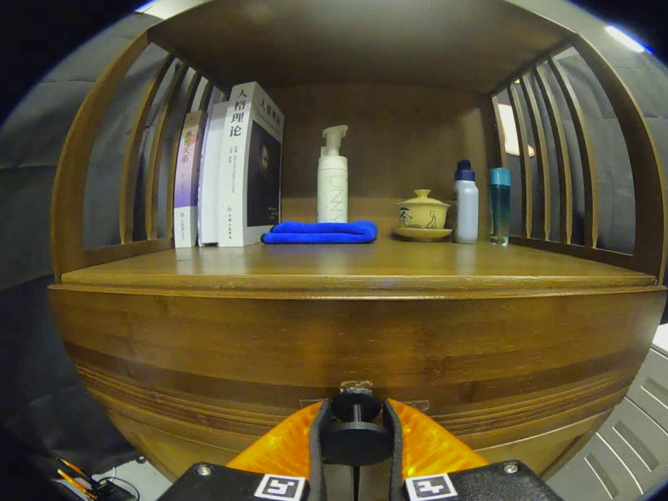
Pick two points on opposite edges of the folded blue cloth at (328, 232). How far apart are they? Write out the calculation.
Physical size ≈ 14.2 cm
Edge pixels: (265, 233), (377, 232)
Size in the image = √((377 - 265)² + (233 - 232)²) = 112 px
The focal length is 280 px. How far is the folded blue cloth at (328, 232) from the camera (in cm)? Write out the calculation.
Distance from the camera = focal length × physical size / size in the image = 280 × 14.2 / 112 = 35.5 cm
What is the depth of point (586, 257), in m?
0.238
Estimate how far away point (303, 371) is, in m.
0.144
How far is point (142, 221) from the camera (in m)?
0.271
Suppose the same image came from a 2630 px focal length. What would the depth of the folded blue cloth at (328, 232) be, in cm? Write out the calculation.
Distance from the camera = focal length × physical size / size in the image = 2630 × 14.2 / 112 = 333.4 cm
